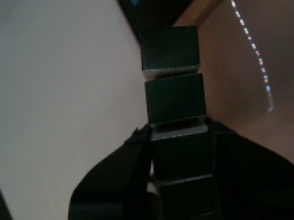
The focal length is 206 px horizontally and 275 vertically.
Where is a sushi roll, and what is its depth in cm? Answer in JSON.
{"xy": [175, 97], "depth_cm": 11.9}
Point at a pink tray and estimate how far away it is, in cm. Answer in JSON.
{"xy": [269, 45], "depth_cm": 20.7}
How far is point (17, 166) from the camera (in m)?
0.298
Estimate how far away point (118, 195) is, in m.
0.073
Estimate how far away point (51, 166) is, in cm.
28.3
